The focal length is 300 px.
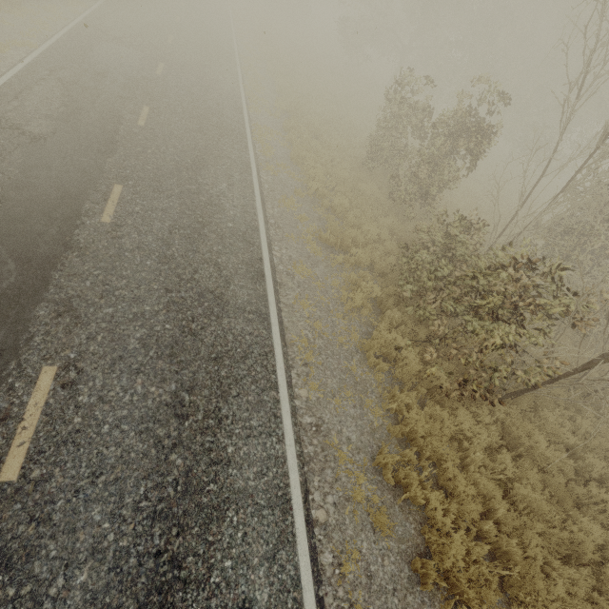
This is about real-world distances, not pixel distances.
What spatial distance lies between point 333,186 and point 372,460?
9704mm

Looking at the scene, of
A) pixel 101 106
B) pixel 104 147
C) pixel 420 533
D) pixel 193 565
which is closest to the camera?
pixel 193 565

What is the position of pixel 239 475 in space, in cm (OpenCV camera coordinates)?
(-97, 255, 455)

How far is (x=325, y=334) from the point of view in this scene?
7.15m

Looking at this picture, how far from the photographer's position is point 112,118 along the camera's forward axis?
30.6 feet

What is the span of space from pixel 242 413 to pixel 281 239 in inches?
210

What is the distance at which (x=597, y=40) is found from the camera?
688cm

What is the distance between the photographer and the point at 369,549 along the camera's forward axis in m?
4.74

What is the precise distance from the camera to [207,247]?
732cm

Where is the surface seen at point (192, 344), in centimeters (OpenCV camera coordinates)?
(-205, 74, 558)

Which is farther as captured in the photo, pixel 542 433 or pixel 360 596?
pixel 542 433

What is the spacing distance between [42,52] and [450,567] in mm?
18241

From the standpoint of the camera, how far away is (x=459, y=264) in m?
8.45

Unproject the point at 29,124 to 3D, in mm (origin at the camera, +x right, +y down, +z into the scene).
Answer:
(-7103, -4666, 7879)

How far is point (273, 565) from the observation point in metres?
4.05

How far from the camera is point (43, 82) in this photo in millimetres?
9359

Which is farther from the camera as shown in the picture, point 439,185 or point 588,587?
point 439,185

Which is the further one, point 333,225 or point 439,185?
point 439,185

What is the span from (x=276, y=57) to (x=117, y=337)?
23.5 m

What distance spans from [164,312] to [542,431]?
9421mm

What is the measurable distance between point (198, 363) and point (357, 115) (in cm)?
2003

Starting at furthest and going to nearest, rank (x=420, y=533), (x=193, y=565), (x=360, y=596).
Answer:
(x=420, y=533) → (x=360, y=596) → (x=193, y=565)

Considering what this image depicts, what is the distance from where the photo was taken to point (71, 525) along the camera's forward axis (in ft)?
11.7
